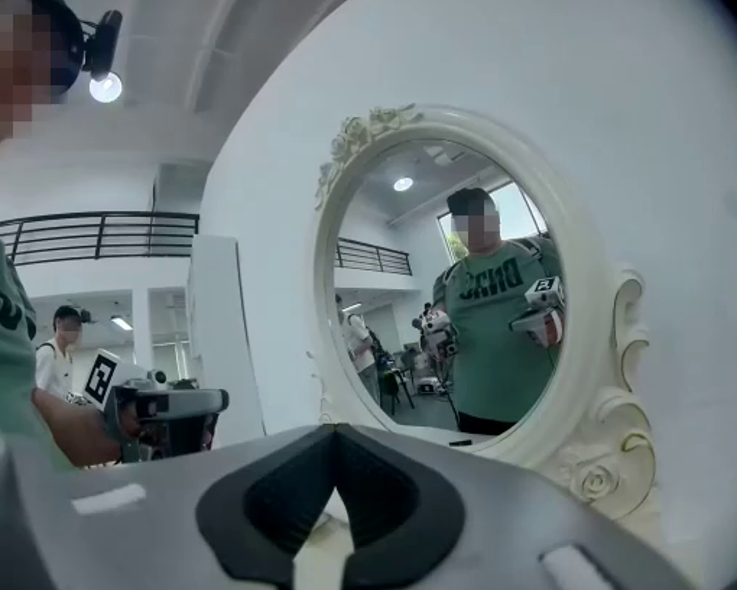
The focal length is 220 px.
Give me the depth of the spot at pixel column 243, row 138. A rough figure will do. About 1101 mm.
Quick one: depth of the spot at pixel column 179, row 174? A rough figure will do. About 3015 mm.
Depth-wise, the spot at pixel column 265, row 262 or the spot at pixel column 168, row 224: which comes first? The spot at pixel column 265, row 262.
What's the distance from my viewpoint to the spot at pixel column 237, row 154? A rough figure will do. About 1171 mm.
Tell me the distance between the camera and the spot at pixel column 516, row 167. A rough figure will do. About 221 mm.
